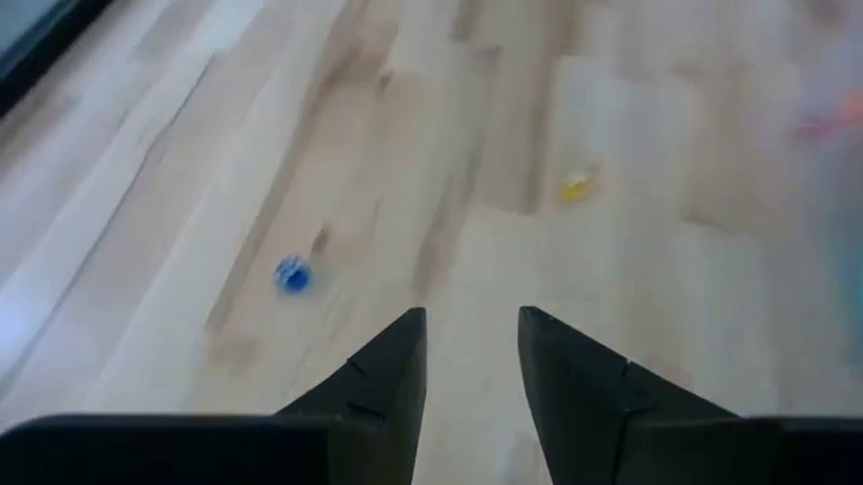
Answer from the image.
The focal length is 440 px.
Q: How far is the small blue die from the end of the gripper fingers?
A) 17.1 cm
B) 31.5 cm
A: A) 17.1 cm
